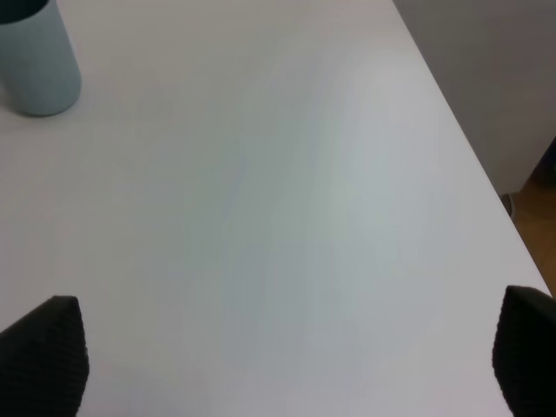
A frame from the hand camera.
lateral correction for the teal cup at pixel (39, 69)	left
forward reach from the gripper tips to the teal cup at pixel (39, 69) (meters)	0.340
